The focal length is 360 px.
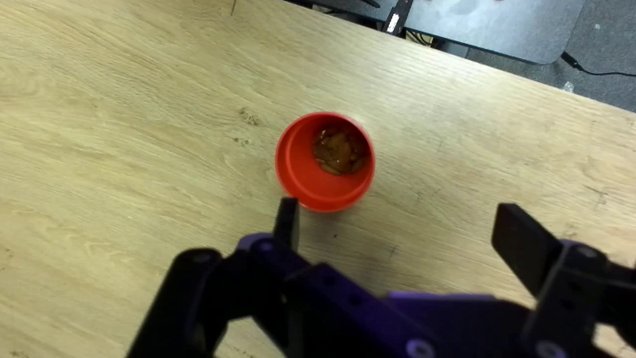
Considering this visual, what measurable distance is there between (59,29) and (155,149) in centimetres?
16.7

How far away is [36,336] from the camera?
50.2 cm

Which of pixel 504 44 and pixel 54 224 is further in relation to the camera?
pixel 54 224

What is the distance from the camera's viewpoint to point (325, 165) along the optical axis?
349mm

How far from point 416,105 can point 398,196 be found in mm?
91

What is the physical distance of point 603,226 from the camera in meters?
0.341

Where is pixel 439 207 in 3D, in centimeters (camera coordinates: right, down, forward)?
(11.9, 2.8, 36.5)

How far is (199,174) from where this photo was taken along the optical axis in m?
0.408

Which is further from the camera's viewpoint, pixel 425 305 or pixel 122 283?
pixel 122 283

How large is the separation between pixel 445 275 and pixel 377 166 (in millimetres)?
135

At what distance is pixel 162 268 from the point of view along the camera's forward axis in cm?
44.3

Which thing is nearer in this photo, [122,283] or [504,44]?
[504,44]

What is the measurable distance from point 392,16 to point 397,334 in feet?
1.254

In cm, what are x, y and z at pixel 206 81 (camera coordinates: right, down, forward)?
(-12.0, -10.3, 38.4)

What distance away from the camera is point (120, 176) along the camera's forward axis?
1.399 ft

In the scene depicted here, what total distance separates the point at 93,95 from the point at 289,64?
0.757ft

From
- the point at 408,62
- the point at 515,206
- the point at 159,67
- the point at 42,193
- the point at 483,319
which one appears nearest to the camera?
the point at 483,319

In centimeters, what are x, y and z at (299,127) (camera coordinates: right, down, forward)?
(-1.7, -4.2, 28.9)

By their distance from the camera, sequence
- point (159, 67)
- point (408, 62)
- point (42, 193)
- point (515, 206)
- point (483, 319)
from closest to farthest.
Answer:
point (483, 319) → point (515, 206) → point (408, 62) → point (159, 67) → point (42, 193)

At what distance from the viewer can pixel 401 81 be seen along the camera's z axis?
346 millimetres

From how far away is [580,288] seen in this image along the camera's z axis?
0.091 metres

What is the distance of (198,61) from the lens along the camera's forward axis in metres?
0.381

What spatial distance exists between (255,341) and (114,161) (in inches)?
10.64
